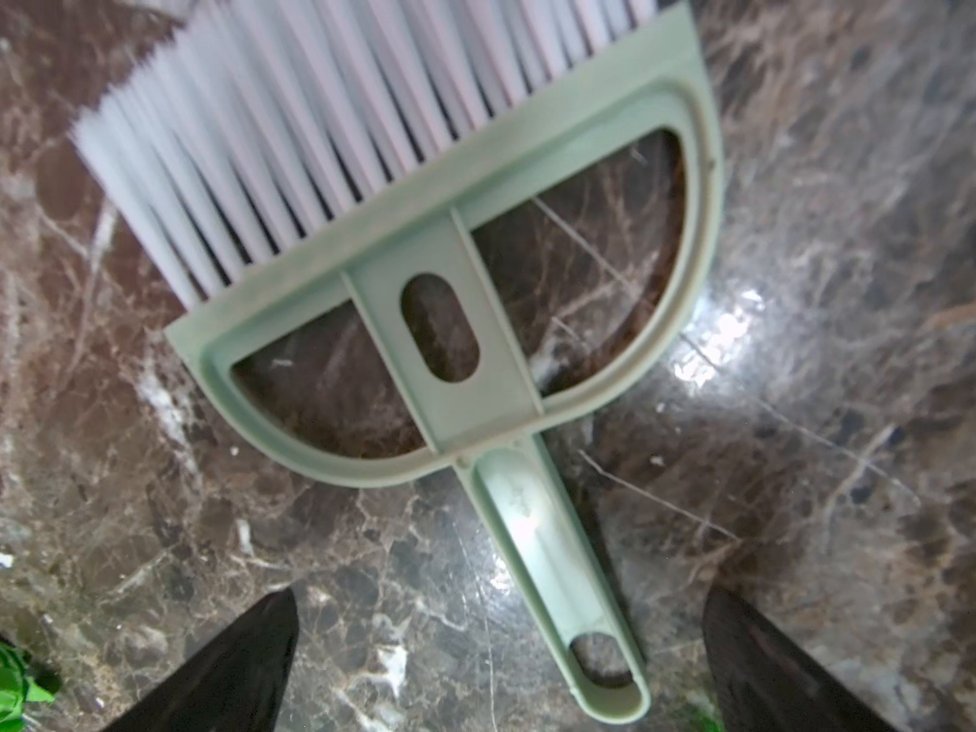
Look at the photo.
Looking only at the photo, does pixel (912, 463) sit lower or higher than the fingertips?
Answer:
higher
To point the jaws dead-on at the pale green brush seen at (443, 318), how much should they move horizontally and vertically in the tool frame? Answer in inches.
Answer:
0.4 inches left, 2.4 inches up
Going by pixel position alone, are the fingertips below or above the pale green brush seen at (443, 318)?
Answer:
below
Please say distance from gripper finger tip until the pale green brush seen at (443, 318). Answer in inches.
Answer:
2.5 inches
